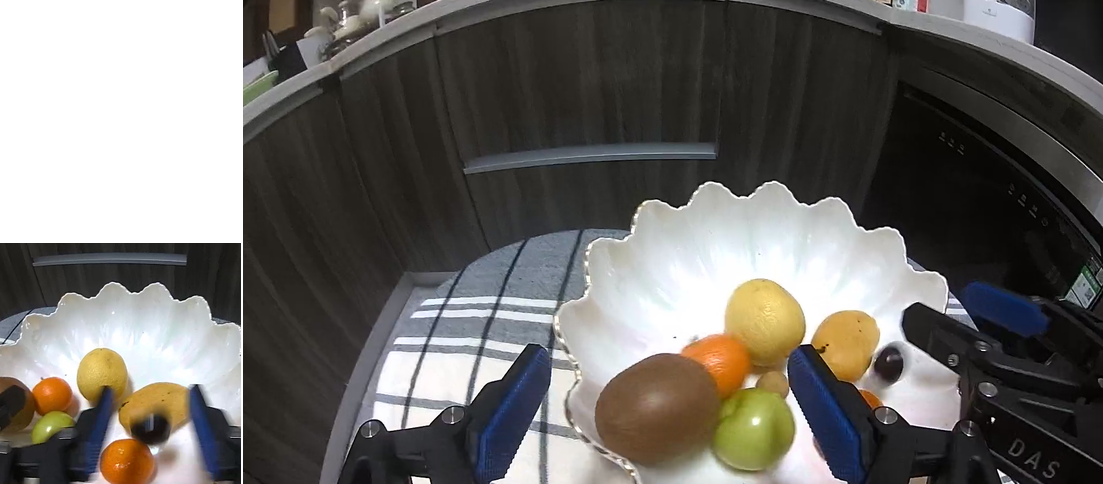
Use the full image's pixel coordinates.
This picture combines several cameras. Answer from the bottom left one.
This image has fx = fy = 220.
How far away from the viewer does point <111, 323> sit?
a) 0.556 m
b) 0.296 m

b) 0.296 m

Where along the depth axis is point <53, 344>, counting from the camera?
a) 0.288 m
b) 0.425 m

a) 0.288 m

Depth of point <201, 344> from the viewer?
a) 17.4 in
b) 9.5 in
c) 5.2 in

b) 9.5 in

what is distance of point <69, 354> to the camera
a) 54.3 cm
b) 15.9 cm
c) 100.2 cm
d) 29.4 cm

d) 29.4 cm

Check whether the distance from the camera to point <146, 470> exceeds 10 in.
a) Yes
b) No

b) No

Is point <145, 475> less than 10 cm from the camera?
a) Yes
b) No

b) No

